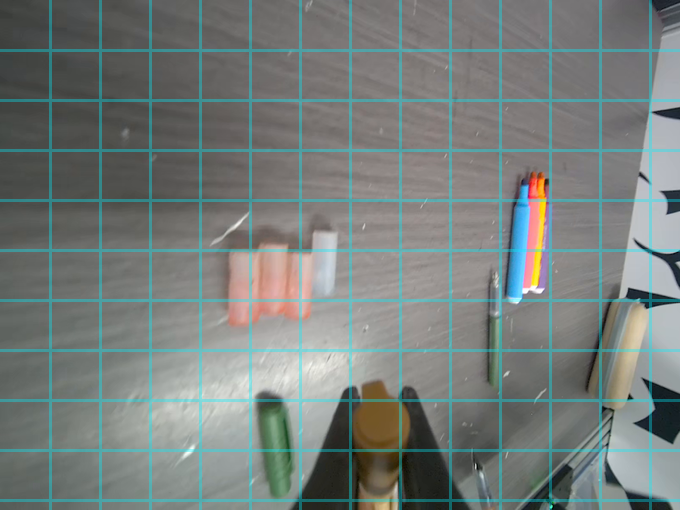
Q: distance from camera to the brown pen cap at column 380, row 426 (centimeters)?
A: 6.1
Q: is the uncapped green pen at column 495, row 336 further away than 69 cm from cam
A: no
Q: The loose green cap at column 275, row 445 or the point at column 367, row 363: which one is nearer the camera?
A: loose green cap at column 275, row 445
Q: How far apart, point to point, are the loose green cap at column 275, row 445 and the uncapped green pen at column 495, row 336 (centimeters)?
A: 22.9
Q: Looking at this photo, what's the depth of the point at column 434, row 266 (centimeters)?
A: 23.8
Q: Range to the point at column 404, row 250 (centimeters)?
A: 22.0
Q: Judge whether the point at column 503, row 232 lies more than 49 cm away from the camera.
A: no
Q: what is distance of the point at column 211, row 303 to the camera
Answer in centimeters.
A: 16.4
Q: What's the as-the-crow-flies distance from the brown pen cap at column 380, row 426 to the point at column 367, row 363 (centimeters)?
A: 16.6
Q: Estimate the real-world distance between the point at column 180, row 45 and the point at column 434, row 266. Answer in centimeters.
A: 20.9
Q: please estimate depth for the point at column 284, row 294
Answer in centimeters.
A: 16.9
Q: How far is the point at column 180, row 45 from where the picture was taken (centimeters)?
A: 13.9
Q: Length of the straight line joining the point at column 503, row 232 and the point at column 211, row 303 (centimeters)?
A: 26.9
